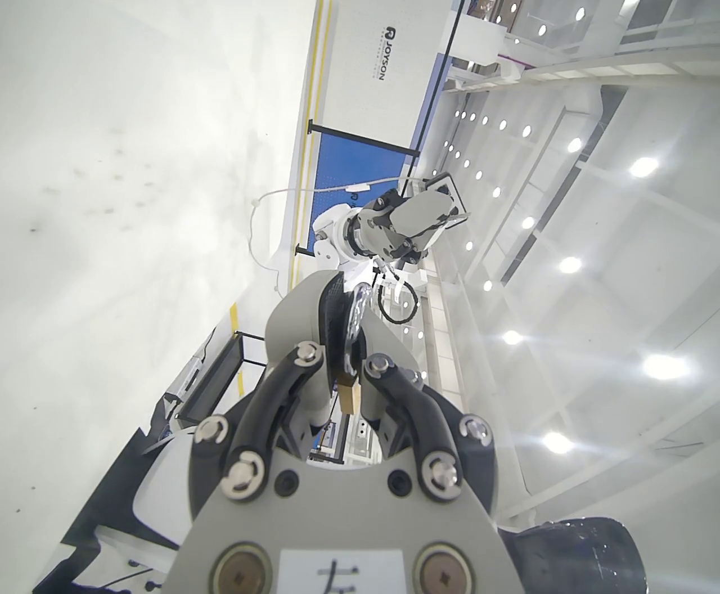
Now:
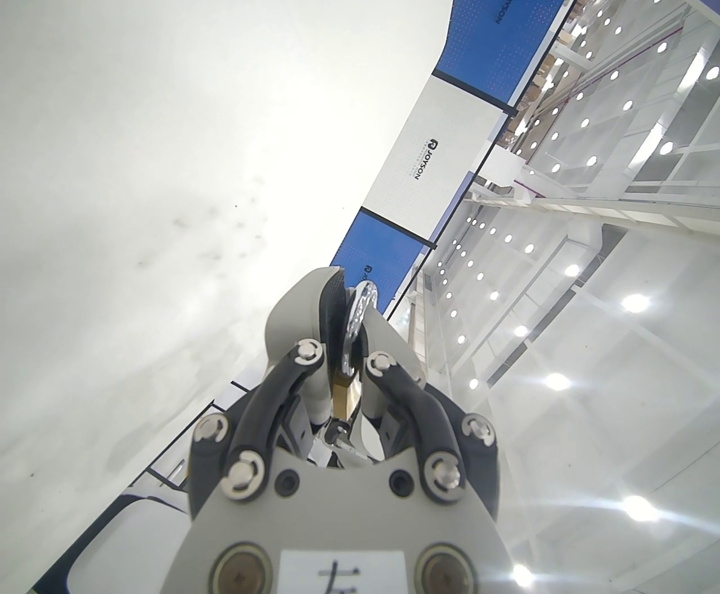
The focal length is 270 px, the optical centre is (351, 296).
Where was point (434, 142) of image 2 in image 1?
[391, 29]
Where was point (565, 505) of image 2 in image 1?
[589, 377]
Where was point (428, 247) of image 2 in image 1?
[411, 156]
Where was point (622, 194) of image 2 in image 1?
[618, 47]
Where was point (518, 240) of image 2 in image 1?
[514, 124]
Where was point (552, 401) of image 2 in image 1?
[566, 285]
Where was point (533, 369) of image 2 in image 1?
[545, 258]
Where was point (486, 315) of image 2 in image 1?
[491, 215]
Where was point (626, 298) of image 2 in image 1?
[634, 164]
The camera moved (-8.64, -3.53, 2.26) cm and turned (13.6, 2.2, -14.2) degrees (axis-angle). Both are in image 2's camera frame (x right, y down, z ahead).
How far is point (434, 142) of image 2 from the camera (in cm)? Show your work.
Match in image 1: (391, 29)
Lens distortion: too large to triangulate
Estimated depth ~ 247.2 cm
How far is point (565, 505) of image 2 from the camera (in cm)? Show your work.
Match in image 1: (589, 377)
Lens distortion: too large to triangulate
Estimated depth ~ 445.1 cm
